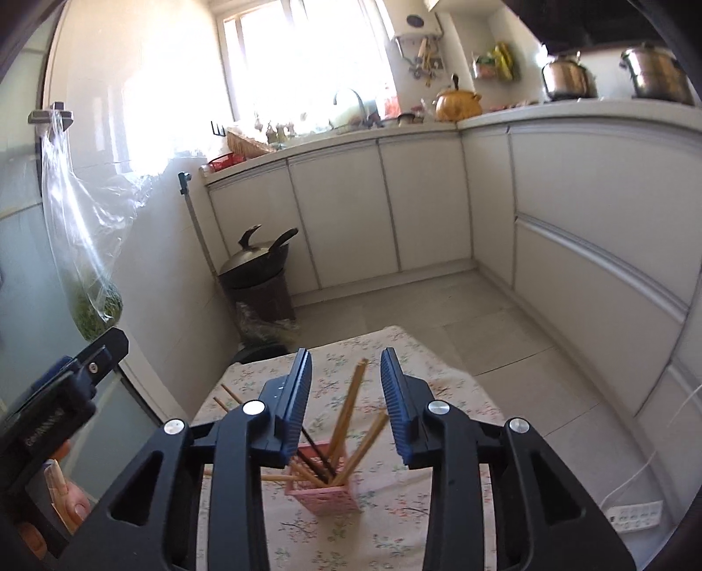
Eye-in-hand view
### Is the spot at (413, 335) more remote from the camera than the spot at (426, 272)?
no

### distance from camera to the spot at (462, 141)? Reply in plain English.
I'd estimate 1.025 m.

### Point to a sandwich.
I don't see any sandwich in this image.

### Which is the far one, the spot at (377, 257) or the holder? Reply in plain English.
The spot at (377, 257) is further.

